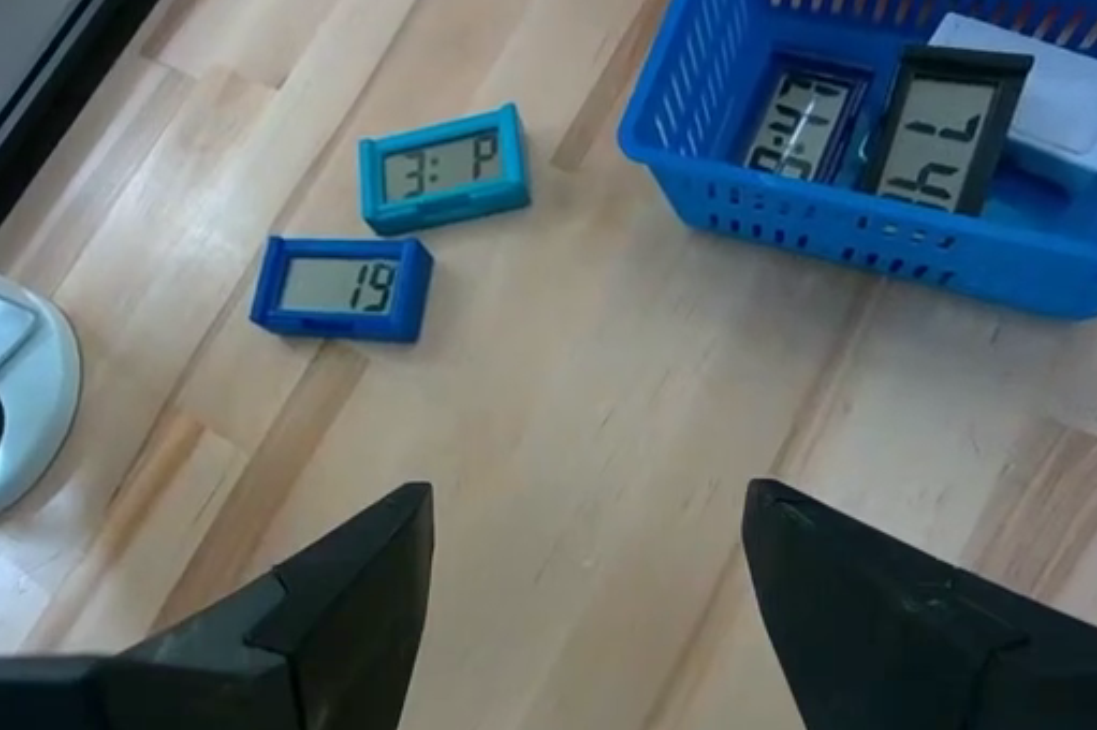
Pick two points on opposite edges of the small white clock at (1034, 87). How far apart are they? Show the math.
Physical size ≈ 3.7 cm
Opposite edges: (1011, 156), (1049, 44)
Size in pixels = √((1049 − 1011)² + (156 − 44)²) = 118 px
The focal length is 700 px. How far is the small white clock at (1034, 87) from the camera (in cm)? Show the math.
Distance = focal length × physical size / size in pixels = 700 × 3.7 / 118 = 21.9 cm
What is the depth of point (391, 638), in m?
0.08
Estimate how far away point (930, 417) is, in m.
0.21
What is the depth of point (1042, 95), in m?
0.21
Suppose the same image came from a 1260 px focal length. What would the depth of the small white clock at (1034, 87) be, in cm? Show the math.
Distance = focal length × physical size / size in pixels = 1260 × 3.7 / 118 = 39.5 cm
